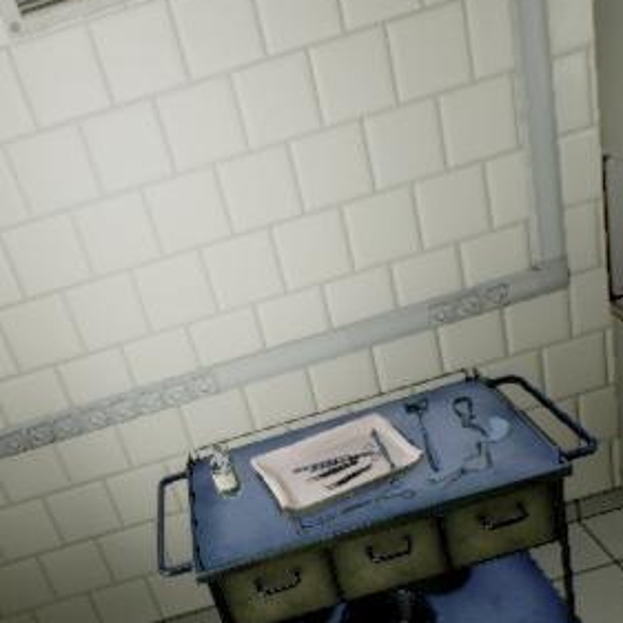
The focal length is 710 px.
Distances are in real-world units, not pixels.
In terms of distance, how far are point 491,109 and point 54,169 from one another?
1.44m

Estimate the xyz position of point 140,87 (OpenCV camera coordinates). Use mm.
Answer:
(-542, -683, 2249)

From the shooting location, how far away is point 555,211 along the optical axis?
2.62 metres

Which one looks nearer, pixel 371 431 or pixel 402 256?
pixel 371 431

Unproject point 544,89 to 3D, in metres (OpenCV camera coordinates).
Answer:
(0.72, -0.69, 2.48)

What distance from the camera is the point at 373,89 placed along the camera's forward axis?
240cm

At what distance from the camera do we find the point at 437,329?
2712 millimetres

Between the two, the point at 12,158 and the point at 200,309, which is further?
the point at 200,309

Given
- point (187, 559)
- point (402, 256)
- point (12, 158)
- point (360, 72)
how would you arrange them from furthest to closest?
1. point (187, 559)
2. point (402, 256)
3. point (360, 72)
4. point (12, 158)

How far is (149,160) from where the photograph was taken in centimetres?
232

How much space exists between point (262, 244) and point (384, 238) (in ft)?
1.40

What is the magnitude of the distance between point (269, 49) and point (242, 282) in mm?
740

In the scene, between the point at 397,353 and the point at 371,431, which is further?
the point at 397,353

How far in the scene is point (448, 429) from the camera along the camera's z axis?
7.68ft

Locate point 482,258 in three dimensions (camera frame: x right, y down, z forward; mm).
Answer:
(591, -172, 2660)

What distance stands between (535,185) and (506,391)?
79 cm

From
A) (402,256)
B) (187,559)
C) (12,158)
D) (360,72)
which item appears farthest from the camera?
(187,559)

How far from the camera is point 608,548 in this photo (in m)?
2.92

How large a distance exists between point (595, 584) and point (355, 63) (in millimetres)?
2094

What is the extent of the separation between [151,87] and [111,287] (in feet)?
2.15

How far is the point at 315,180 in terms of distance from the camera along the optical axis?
2.45 m

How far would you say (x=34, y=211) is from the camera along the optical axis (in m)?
2.29

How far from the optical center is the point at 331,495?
2.10 metres
